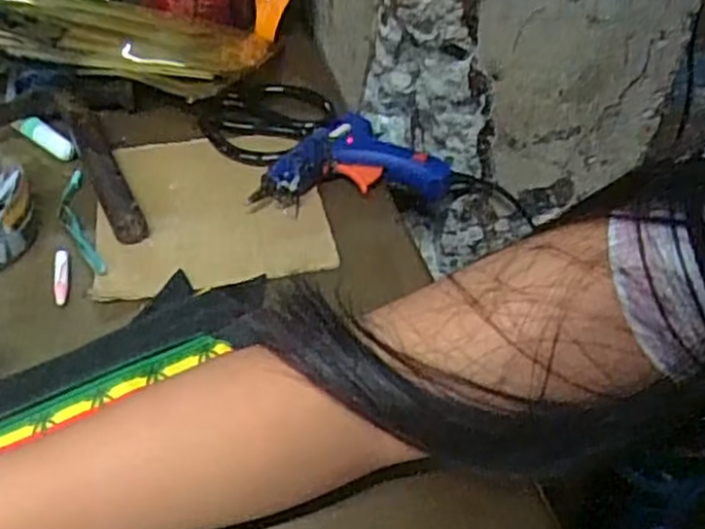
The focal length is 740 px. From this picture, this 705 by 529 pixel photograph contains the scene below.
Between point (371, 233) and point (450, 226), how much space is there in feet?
0.327

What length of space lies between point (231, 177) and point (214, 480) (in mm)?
282

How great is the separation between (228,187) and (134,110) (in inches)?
5.55

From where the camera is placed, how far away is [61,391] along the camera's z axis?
0.413 metres

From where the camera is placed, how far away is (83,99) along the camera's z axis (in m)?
0.602

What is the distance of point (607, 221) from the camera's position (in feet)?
0.891

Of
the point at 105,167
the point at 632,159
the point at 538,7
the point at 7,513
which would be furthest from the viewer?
the point at 632,159

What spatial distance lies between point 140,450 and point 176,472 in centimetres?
1.8

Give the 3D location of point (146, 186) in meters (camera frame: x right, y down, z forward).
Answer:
(-0.152, -0.058, 0.539)

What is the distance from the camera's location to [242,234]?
20.08 inches

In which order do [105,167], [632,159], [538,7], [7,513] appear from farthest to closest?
[632,159], [105,167], [538,7], [7,513]

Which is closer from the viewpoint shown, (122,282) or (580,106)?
(122,282)

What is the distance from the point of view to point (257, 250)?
0.498 meters

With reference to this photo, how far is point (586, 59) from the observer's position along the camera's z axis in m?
0.496

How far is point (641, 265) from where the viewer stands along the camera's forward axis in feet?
0.848

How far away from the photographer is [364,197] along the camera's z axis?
529 millimetres

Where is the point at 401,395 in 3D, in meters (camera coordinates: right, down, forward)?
(0.021, 0.056, 0.316)

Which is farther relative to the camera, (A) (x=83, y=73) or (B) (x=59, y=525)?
(A) (x=83, y=73)

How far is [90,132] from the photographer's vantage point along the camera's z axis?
1.833ft

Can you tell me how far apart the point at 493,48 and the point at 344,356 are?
0.245 metres

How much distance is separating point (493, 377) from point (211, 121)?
0.385 metres

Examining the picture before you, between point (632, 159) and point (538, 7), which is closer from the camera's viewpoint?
point (538, 7)

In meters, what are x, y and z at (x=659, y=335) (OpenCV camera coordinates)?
(0.105, 0.024, 0.257)
